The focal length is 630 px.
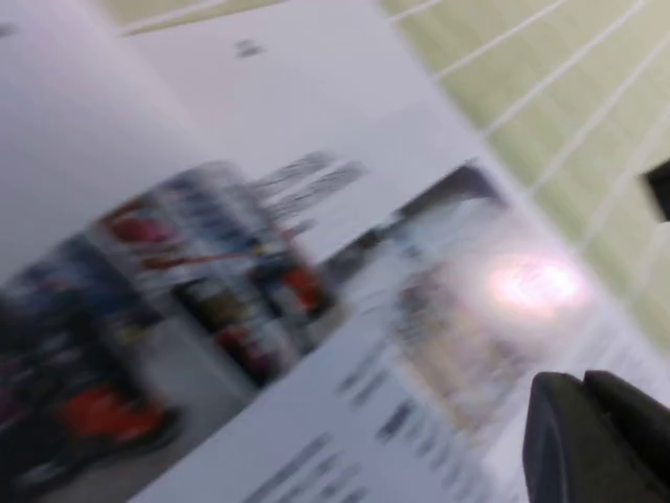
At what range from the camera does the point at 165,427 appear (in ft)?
0.72

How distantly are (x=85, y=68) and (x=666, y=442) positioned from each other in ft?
0.83

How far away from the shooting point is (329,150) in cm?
31.4

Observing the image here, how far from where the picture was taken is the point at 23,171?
0.23m

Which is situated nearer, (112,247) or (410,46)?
(112,247)

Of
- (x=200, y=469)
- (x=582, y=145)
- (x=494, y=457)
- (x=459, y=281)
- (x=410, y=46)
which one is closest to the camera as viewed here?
(x=200, y=469)

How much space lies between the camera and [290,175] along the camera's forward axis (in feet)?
0.97

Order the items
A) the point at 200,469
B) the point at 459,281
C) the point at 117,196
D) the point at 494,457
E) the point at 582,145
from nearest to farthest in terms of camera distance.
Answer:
the point at 200,469, the point at 117,196, the point at 494,457, the point at 459,281, the point at 582,145

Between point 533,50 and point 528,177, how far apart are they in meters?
0.13

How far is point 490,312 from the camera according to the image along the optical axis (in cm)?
31.9

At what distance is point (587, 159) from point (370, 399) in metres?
0.26

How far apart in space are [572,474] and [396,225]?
0.24 meters

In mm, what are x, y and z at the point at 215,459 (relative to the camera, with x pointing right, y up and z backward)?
(-41, -70, -224)

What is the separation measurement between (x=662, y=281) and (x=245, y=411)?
0.30 meters

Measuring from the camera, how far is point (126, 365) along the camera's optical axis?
8.72 inches

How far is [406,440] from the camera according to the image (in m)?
0.26

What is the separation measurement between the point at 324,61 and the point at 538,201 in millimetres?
152

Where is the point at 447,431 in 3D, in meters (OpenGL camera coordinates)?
(0.050, -0.074, -0.275)

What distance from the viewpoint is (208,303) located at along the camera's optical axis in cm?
24.6

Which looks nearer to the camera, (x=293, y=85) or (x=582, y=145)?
(x=293, y=85)

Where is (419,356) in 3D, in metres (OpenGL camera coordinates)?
(0.040, -0.044, -0.285)

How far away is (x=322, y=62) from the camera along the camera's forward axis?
0.34 m

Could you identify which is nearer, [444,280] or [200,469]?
[200,469]
